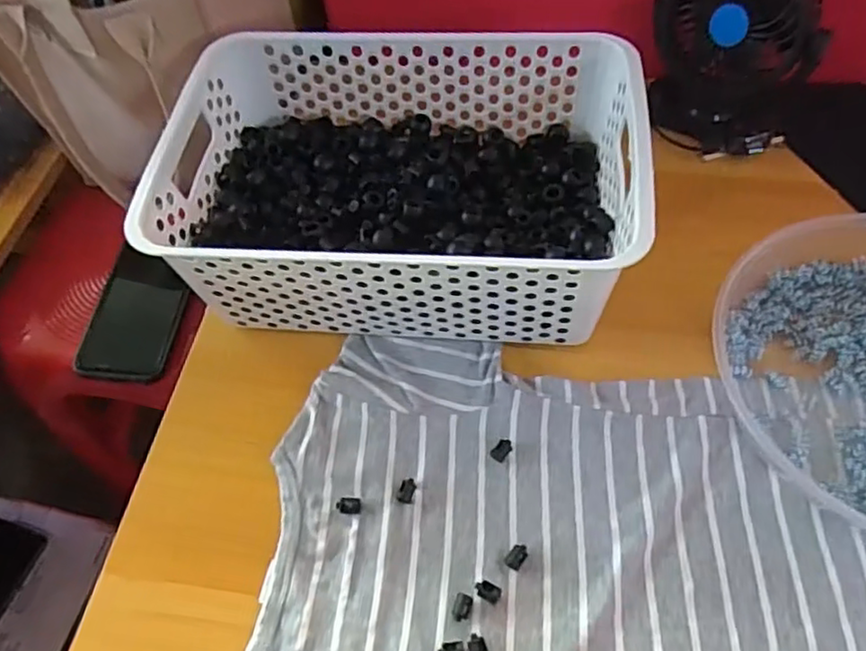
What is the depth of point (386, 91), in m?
0.403
